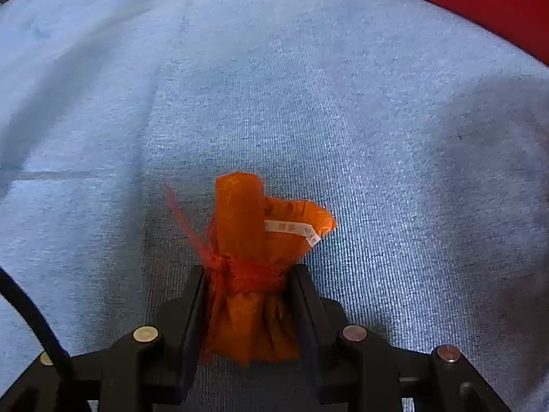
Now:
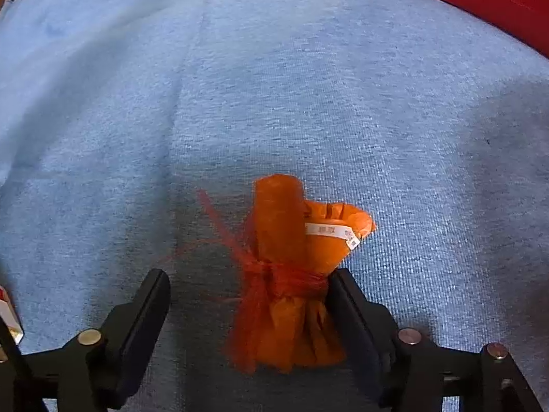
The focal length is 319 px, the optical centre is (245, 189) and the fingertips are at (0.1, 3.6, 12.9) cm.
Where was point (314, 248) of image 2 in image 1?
[273, 244]
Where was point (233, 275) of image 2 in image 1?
[198, 270]
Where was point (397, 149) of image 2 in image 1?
[363, 146]
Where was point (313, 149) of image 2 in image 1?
[280, 148]
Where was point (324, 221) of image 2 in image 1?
[285, 218]
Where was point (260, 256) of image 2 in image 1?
[219, 252]
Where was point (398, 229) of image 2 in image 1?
[360, 225]
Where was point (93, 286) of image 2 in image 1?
[70, 281]
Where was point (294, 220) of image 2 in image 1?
[253, 217]
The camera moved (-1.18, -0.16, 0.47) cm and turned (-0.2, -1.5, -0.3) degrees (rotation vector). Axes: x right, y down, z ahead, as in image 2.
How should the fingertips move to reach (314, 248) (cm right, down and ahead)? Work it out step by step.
In image 1: (273, 244)
Lens distortion: small
Without the rotation = (273, 244) rotated by (0.2, 1.5, 0.3) degrees = (281, 243)
Parallax in x = 281 - 314 = -33 px
Pixels from centre = 281 - 245 = 36 px
Depth = (focal length * move right - pixels from centre * move ahead) / parallax = (319 * (-1.18) - 36 * 0.47) / (-33) = (-376.42 - 16.92) / (-33) = -393.34 / (-33) = 11.9 cm
Right of the camera = (x - centre x) * depth / focal length = (314 - 245) * 11.9 / 319 = 2.6 cm
Down from the camera = (y - centre y) * depth / focal length = (248 - 189) * 11.9 / 319 = 2.2 cm
From the fingertips = (right, down, depth) - fingertips = (2.6, 2.2, 11.9) - (0.1, 3.6, 12.9) = (2.5, -1.4, -1.0) cm
Is that point where the fingertips would close? maybe
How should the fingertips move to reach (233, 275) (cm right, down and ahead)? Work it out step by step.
In image 1: (198, 270)
Lens distortion: small
Without the rotation = (198, 270) rotated by (0.2, 1.5, 0.3) degrees = (206, 268)
Parallax in x = 206 - 233 = -27 px
Pixels from centre = 206 - 245 = -39 px
Depth = (focal length * move right - pixels from centre * move ahead) / parallax = (319 * (-1.18) - (-39) * 0.47) / (-27) = (-376.42 - (-18.33)) / (-27) = -358.09 / (-27) = 13.3 cm
Right of the camera = (x - centre x) * depth / focal length = (233 - 245) * 13.3 / 319 = -0.5 cm
Down from the camera = (y - centre y) * depth / focal length = (275 - 189) * 13.3 / 319 = 3.6 cm
From the fingertips = (right, down, depth) - fingertips = (-0.5, 3.6, 13.3) - (0.1, 3.6, 12.9) = (-0.6, 0.0, 0.4) cm
Is that point where the fingertips would close? yes
